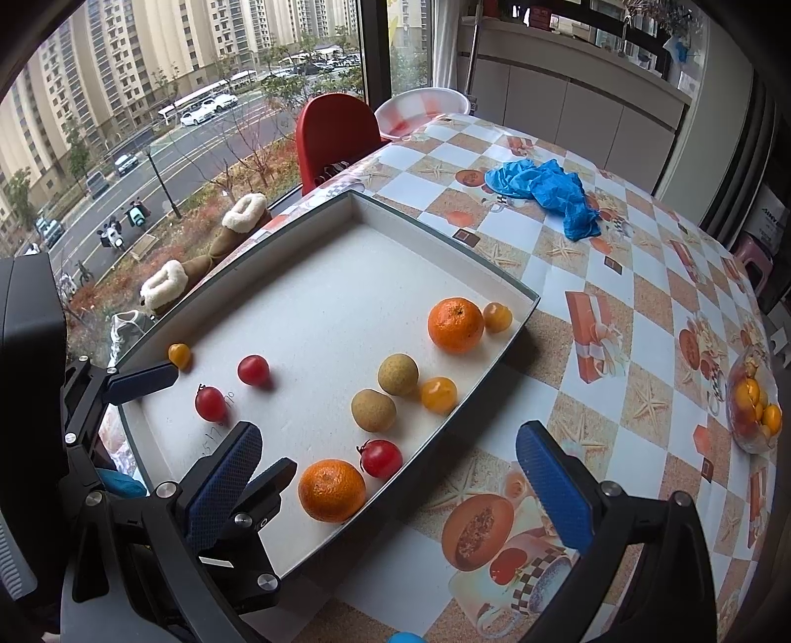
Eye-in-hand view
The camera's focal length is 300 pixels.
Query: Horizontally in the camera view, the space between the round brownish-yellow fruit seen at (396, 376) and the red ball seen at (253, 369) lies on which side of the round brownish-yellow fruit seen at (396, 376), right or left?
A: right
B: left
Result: B
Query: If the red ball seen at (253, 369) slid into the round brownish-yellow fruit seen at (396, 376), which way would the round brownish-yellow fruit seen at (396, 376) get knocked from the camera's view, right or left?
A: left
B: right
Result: B
